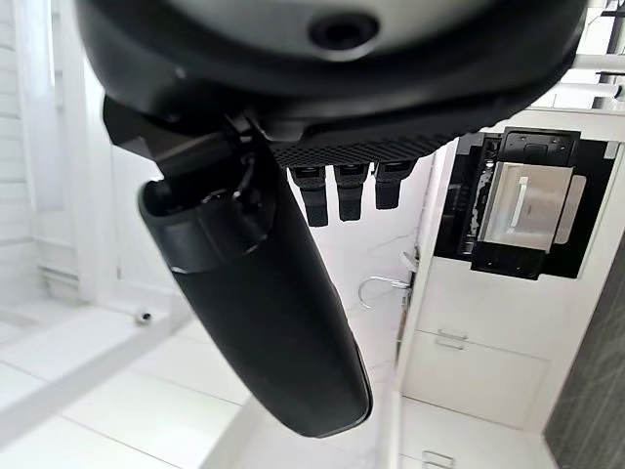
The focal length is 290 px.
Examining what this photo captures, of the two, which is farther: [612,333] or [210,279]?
[612,333]

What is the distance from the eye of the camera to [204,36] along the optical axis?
4.0cm

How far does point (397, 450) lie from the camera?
4.115 feet

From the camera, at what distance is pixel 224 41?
41 mm

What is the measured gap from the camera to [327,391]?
0.079m

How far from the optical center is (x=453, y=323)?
1.381 meters

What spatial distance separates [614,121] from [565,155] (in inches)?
12.76

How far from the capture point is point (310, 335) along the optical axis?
0.070m

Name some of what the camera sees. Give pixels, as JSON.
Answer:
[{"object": "dishwasher", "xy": [518, 206]}]

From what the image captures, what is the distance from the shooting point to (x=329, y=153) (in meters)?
0.075

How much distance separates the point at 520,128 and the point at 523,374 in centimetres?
107.3

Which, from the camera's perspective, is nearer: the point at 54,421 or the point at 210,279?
the point at 210,279

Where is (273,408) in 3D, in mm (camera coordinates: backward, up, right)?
(-80, -45, -10)

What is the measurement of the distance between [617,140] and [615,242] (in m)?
0.393

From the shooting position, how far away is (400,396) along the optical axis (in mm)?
1498

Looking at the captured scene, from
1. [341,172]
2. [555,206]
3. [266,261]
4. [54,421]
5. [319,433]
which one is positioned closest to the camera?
[266,261]

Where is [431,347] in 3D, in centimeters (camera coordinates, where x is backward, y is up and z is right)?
(-142.9, -50.4, 58.2)

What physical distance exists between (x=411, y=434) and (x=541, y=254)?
0.976 m
